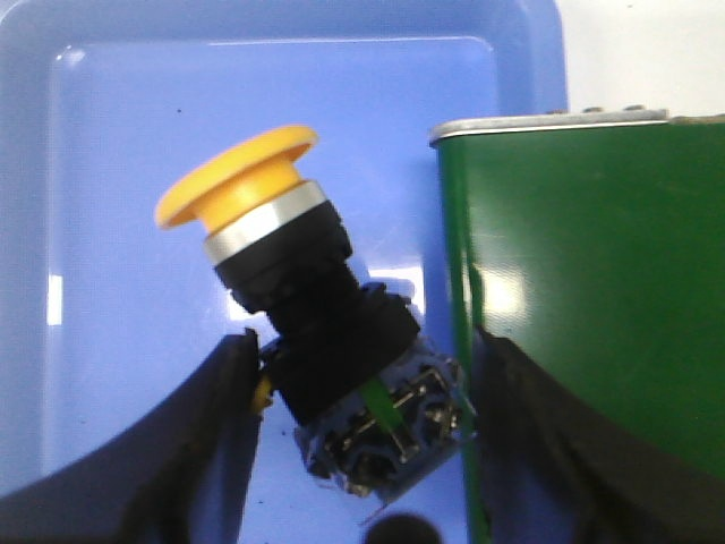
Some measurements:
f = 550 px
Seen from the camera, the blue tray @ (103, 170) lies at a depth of 27.8cm.
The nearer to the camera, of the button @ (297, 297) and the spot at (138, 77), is the button @ (297, 297).
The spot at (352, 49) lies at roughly 27.9cm from the camera.
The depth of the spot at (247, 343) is 11.5cm.
